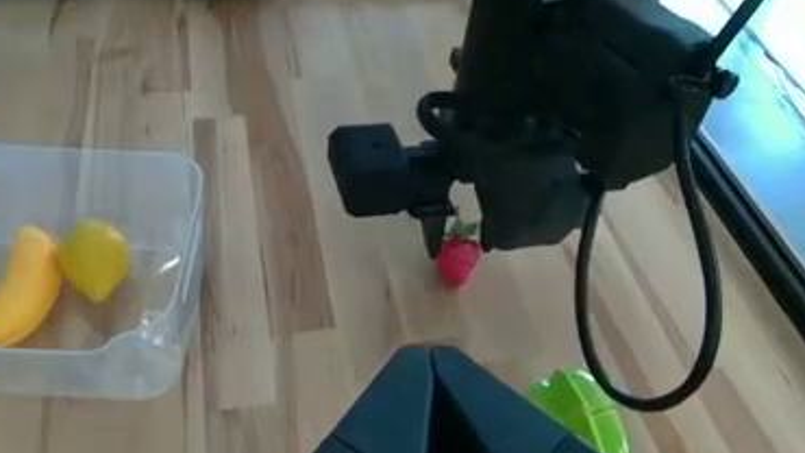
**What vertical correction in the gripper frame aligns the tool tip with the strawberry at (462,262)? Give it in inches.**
down by 4.7 in

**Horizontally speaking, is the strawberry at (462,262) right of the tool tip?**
yes

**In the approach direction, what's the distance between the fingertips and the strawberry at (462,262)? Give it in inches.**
14.0 in

